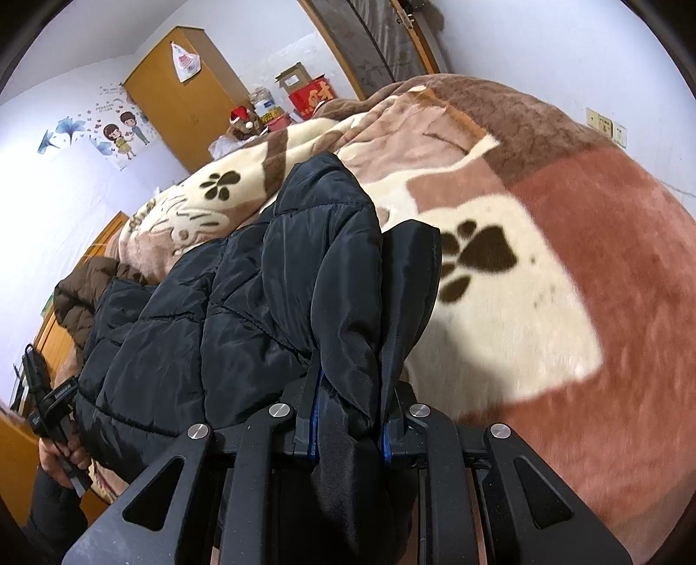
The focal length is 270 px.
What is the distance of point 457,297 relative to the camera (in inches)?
10.85

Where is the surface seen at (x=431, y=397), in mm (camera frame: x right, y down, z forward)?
(83, 103, 238)

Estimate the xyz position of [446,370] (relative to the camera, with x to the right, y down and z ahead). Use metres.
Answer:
(0.099, 0.078, 0.243)

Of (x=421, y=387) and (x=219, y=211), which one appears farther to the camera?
(x=219, y=211)

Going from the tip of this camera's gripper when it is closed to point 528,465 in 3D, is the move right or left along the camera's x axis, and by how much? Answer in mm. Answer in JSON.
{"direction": "right", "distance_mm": 47}

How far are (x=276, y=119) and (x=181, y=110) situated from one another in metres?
0.951

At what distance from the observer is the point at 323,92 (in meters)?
2.030

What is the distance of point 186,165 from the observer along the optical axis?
82.13 inches

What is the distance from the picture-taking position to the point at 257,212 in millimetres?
746

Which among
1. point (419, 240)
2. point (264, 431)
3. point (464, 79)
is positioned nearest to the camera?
point (264, 431)

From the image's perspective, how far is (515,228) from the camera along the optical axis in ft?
0.867

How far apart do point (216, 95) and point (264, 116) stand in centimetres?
53.2

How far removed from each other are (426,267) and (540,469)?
0.290 ft

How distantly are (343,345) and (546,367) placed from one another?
208mm

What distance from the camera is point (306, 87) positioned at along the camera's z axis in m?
1.975

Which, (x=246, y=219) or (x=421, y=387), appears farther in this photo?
(x=246, y=219)

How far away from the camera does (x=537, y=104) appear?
34.5 cm

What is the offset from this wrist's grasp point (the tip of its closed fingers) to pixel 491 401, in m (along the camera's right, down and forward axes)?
(0.130, 0.063, 0.072)

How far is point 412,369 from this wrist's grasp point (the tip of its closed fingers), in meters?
0.159

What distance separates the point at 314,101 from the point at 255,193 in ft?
6.807

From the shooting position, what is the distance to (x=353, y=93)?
215.0 centimetres

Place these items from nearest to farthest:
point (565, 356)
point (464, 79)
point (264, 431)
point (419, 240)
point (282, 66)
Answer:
point (264, 431), point (419, 240), point (565, 356), point (464, 79), point (282, 66)

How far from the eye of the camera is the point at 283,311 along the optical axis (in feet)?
0.392

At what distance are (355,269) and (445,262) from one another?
0.242m

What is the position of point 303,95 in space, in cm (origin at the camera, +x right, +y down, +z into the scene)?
(-40.9, -188.5, 203.8)

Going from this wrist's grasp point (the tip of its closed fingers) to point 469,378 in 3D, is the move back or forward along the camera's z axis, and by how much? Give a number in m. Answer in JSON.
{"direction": "forward", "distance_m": 0.097}

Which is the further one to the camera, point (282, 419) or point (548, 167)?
point (548, 167)
